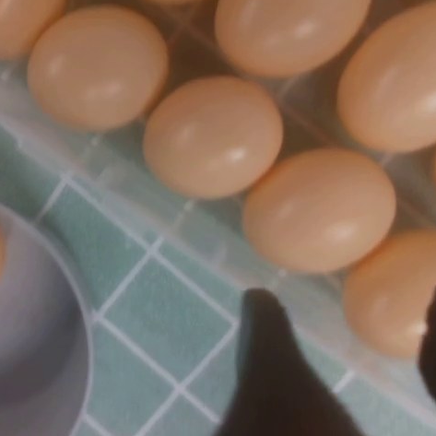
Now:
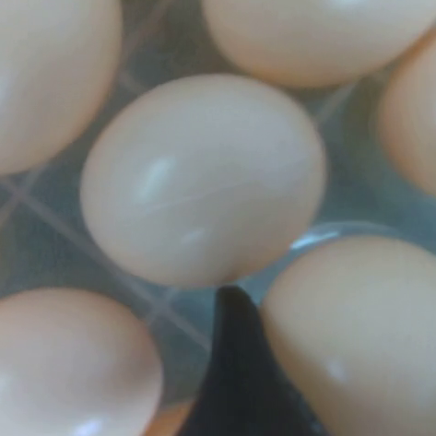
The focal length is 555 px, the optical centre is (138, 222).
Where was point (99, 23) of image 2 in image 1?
out of view
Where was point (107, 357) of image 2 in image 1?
[252, 104]
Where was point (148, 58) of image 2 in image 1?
out of view
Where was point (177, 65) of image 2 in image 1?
out of view
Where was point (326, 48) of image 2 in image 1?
out of view
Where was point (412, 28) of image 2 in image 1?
out of view
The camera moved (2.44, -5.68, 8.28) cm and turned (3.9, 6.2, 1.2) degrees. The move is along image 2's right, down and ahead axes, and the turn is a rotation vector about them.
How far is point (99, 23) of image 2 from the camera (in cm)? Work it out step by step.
Same point in image 1: out of view, so can't triangulate
Depth: about 11.1 cm
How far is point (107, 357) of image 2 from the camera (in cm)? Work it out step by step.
Same point in image 1: (252, 104)
Lens distortion: small
With the camera's turn undone = (252, 104) rotated by (-3.9, -6.2, -1.2) degrees = (188, 143)
Shift in y = 143 - 357 = -214 px
Pixels from centre = 143 - 222 = -79 px
Depth = (focal length * move down - pixels from centre * move ahead) / shift = (555 * (-5.68) - (-79) * 8.28) / (-214) = (-3152.4 - (-654.12)) / (-214) = -2498.28 / (-214) = 11.7 cm
